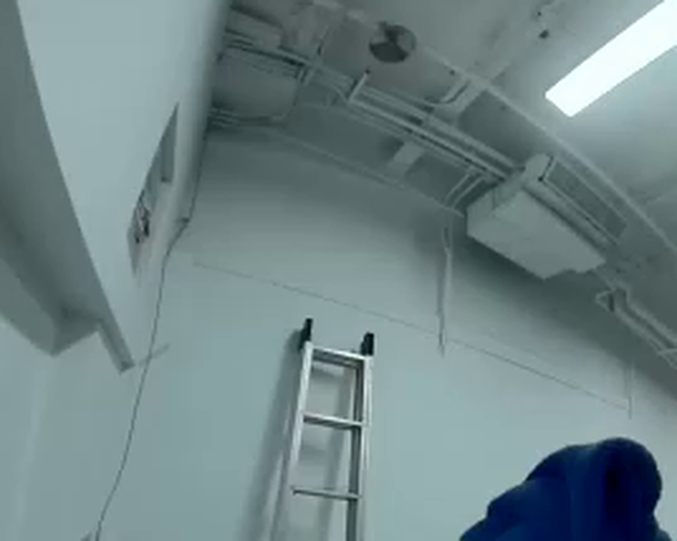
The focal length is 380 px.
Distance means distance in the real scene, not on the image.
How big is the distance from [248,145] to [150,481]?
2055mm

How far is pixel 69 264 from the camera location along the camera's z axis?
81.6cm

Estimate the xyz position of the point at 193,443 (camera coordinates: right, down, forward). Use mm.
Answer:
(-708, 810, 1624)

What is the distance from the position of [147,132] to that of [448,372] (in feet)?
7.205

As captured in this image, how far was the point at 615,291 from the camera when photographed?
339.5 centimetres

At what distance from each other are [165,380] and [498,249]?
2455 mm

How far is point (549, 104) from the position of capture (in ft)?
7.312

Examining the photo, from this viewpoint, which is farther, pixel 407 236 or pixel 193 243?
pixel 407 236

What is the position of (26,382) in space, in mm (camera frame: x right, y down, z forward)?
(-899, 259, 861)

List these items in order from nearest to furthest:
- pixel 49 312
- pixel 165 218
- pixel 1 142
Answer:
pixel 1 142 < pixel 49 312 < pixel 165 218

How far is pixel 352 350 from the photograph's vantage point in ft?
7.302

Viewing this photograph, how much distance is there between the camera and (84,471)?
119.0 cm

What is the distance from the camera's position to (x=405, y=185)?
278.1 centimetres

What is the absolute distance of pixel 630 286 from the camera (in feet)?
10.770

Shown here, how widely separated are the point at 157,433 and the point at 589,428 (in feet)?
11.822

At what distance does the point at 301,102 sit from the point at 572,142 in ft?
5.400

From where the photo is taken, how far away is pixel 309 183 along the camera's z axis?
2558 mm

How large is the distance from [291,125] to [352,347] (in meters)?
1.492

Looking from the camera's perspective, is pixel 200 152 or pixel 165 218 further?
pixel 200 152

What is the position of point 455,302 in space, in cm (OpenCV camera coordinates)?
(83.8, 19.8, 275.2)

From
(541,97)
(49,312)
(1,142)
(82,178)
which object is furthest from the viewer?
(541,97)

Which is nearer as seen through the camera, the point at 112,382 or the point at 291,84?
the point at 112,382

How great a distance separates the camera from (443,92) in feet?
7.535
